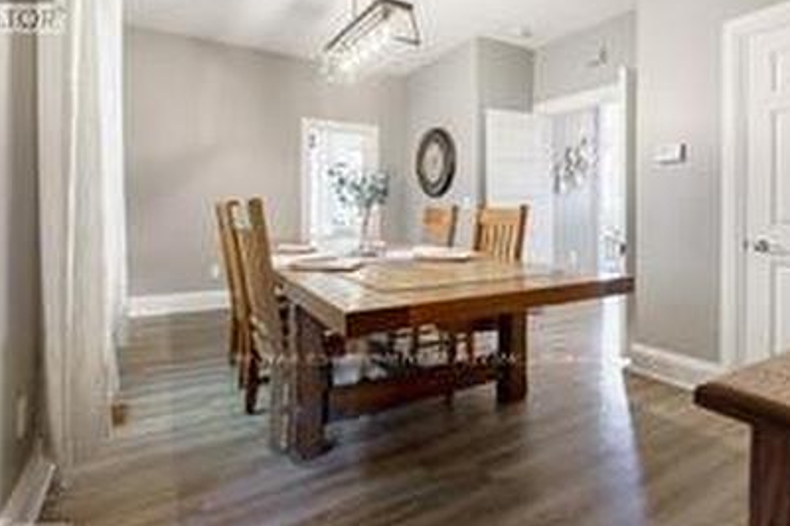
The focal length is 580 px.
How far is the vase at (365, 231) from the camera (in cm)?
361.1
